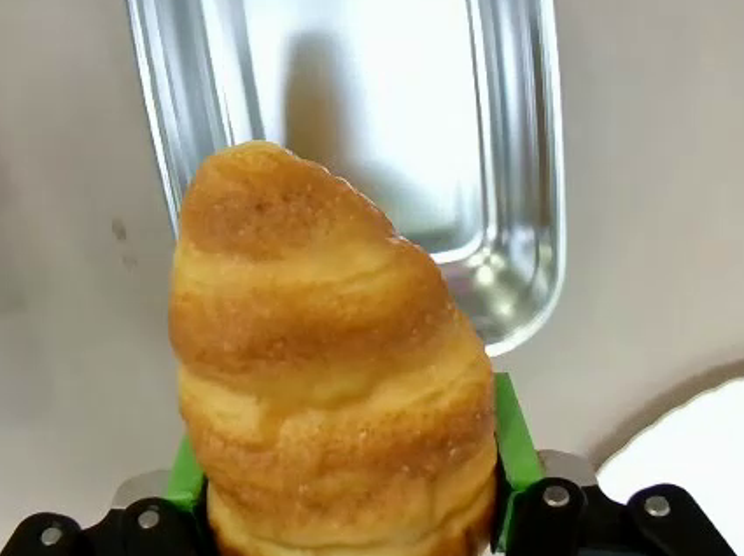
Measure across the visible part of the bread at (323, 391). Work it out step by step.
Physical span ~ 5.3 cm
Edge pixels: (183, 411), (488, 368)
Span in pixels = sqrt((488 - 183)**2 + (411 - 368)**2) = 308 px
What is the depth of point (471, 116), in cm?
24.1
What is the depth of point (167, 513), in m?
0.101
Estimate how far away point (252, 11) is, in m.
0.226
